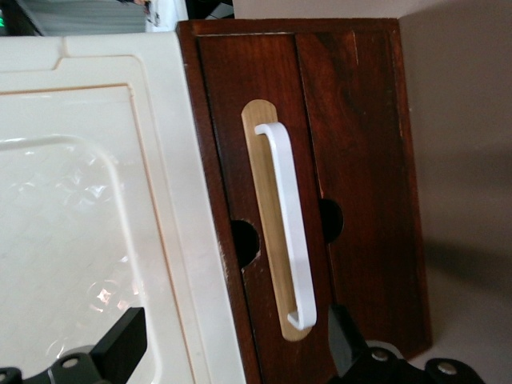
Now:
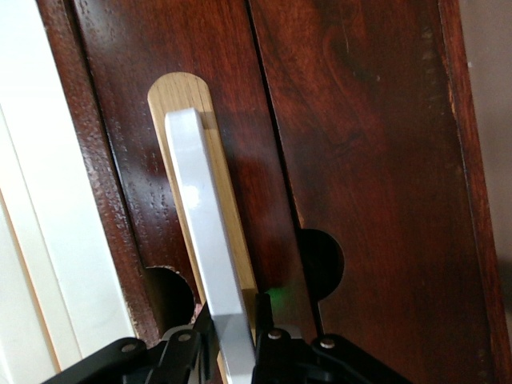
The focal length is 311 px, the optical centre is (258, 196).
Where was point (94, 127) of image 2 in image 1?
[208, 128]
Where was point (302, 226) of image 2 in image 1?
[322, 197]
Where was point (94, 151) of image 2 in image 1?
[207, 143]
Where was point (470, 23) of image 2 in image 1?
[410, 88]
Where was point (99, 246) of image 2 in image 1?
[203, 205]
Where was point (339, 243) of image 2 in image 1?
[341, 208]
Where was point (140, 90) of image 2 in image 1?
[236, 108]
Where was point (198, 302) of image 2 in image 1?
[261, 243]
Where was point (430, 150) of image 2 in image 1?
[389, 156]
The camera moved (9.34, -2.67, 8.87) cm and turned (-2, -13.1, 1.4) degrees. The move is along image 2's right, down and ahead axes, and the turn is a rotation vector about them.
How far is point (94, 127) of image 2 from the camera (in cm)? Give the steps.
Same point in image 1: (208, 128)
Lens distortion: small
Corrected for the turn = (208, 128) rotated by (2, 13.1, -1.4) degrees = (278, 118)
Shift in x = 278 - 94 = 184 px
Pixels from centre = 278 - 258 = 20 px
Depth = (focal length · move right - pixels from centre · move ahead) / shift = (311 · 9.34 - 20 · 8.87) / 184 = (2904.74 - 177.4) / 184 = 2727.34 / 184 = 14.8 cm
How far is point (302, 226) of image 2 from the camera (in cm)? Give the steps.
Same point in image 1: (322, 197)
Lens distortion: small
Corrected for the turn = (322, 197) rotated by (2, 13.1, -1.4) degrees = (401, 183)
Shift in x = 401 - 302 = 99 px
Pixels from centre = 401 - 258 = 143 px
Depth = (focal length · move right - pixels from centre · move ahead) / shift = (311 · 9.34 - 143 · 8.87) / 99 = (2904.74 - 1268.41) / 99 = 1636.33 / 99 = 16.5 cm
